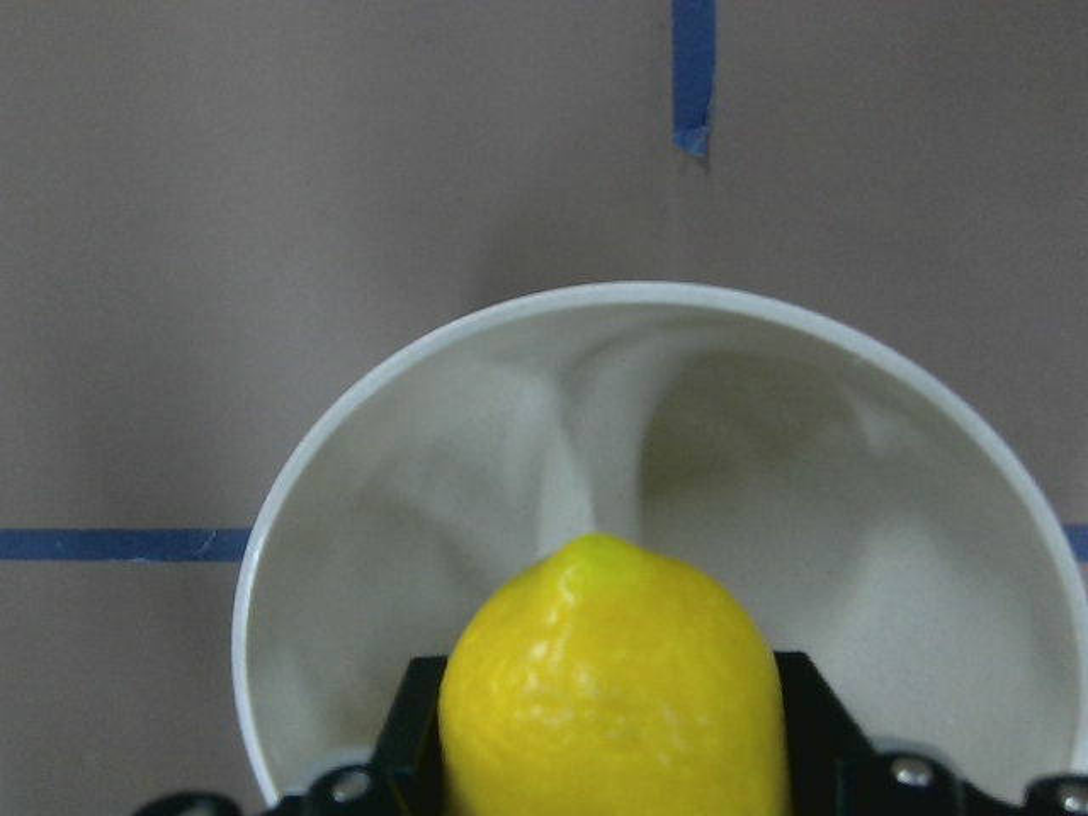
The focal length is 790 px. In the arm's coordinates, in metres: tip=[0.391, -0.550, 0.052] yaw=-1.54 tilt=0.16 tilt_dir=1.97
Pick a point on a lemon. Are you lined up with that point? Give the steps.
Lemon: pixel (609, 684)
Going straight down, the gripper lands at: (622, 598)
Gap right in the image ≈ 0.004 m
Gap up in the image ≈ 0.019 m, ignoring height (the point only appears below the landing spot because of the viewpoint)
Image right, in the arm's axes = (cos(yaw), sin(yaw)) = (cos(-1.54), sin(-1.54)) = (0.031, -1.000)
Image up, in the arm's axes = (-sin(yaw), cos(yaw)) = (1.000, 0.031)
Move = gap right × image right + gap up × image up = 0.004 × (0.031, -1.000) + 0.019 × (1.000, 0.031) = (0.019, -0.003) m
New position = tip + move = (0.391, -0.550) + (0.019, -0.003) = (0.410, -0.553) m
Length of the move = √(0.019² + (-0.003)²) = 0.019 m
Lined up (within 0.02 m)? 0.019 < 0.02, so yes
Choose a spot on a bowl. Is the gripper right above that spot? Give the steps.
Bowl: pixel (735, 432)
Going straight down, the gripper lands at: (622, 598)
Gap right in the image ≈ 0.028 m
Gap up in the image ≈ 0.045 m
Image right, in the arm's axes = (cos(yaw), sin(yaw)) = (cos(-1.54), sin(-1.54)) = (0.031, -1.000)
Image up, in the arm's axes = (-sin(yaw), cos(yaw)) = (1.000, 0.031)
Move = gap right × image right + gap up × image up = 0.028 × (0.031, -1.000) + 0.045 × (1.000, 0.031) = (0.046, -0.027) m
New position = tip + move = (0.391, -0.550) + (0.046, -0.027) = (0.437, -0.577) m
Length of the move = √(0.046² + (-0.027)²) = 0.053 m
Lined up (within 0.02 m)? 0.053 ≥ 0.02, so no
